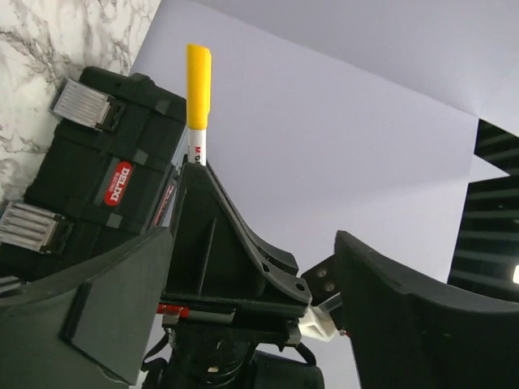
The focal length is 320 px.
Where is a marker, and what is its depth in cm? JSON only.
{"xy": [199, 54], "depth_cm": 15.5}
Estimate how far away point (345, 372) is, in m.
0.788
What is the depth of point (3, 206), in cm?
49.5
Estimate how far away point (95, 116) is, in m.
0.541
